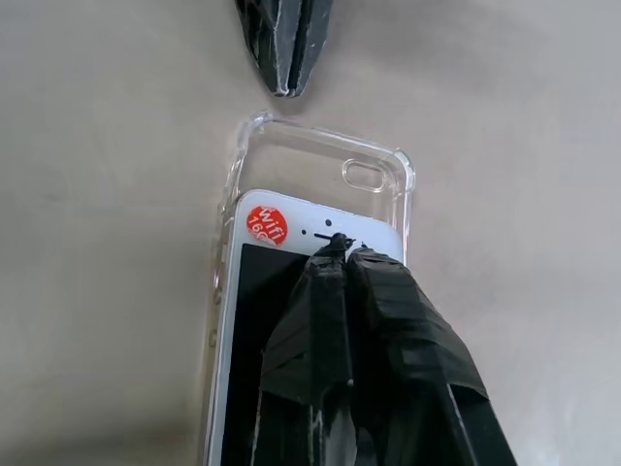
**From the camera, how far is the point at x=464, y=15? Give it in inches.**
5.8 inches.

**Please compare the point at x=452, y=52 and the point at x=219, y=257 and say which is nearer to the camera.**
The point at x=219, y=257.

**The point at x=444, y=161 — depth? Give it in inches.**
5.2 inches.

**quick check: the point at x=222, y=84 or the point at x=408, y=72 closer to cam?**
The point at x=222, y=84.

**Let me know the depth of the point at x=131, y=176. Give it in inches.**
3.7 inches.

